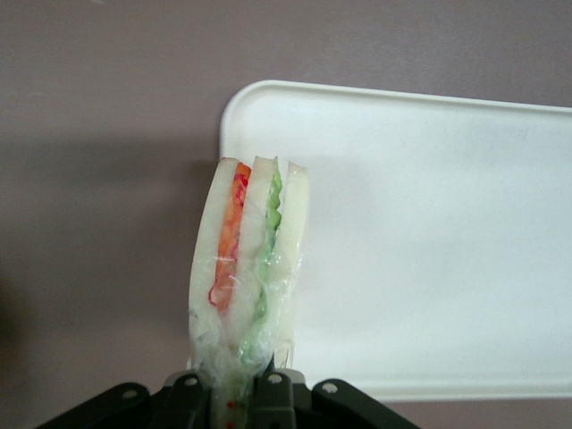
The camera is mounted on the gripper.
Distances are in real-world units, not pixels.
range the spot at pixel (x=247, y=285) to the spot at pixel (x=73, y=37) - 0.214 m
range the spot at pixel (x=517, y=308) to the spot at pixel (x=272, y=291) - 0.294 m
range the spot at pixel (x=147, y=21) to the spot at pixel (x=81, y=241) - 0.166 m
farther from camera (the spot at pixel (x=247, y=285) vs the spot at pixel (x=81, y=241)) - the spot at pixel (x=81, y=241)
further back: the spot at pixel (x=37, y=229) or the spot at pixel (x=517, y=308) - the spot at pixel (x=517, y=308)
